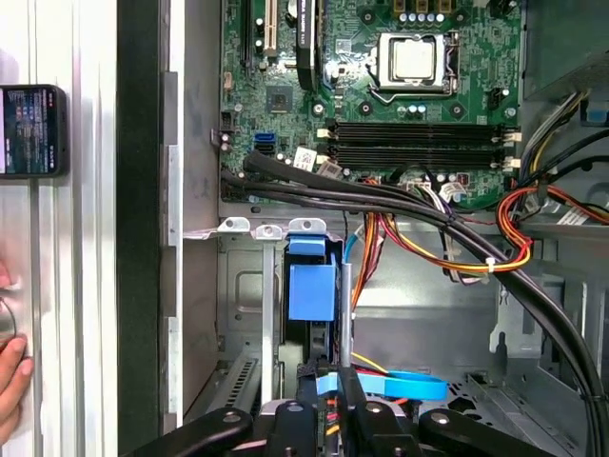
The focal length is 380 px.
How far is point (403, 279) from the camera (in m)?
0.333
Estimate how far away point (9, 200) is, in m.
0.342
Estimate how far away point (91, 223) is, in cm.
34.0
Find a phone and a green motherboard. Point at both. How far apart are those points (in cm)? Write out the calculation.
Phone: pixel (32, 109), depth ≈ 32.4 cm
Green motherboard: pixel (265, 100), depth ≈ 31.4 cm
Gap across the image ≈ 20.4 cm
Depth gap = 32.4 - 31.4 = 1.0 cm
Straight-line distance = √(gap across the image² + depth gap²) = √(20.4² + 1.0²) = 20.4 cm
